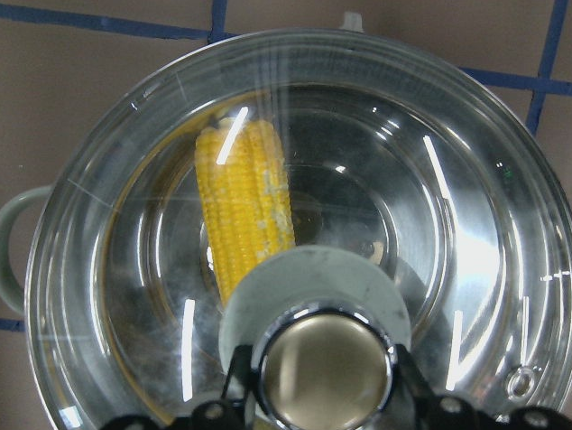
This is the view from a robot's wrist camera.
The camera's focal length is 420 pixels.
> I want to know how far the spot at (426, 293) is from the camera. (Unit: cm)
26.2 centimeters
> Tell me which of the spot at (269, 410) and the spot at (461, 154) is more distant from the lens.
the spot at (461, 154)
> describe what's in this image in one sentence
A wrist camera looks down at a metal pot with a clear glass lid on a tiled surface, with a piece of corn visible inside and the gripper at the lid's knob.
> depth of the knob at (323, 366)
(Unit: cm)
13.6 centimeters
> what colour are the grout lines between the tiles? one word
Blue
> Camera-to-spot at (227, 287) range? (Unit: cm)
23.6 centimeters
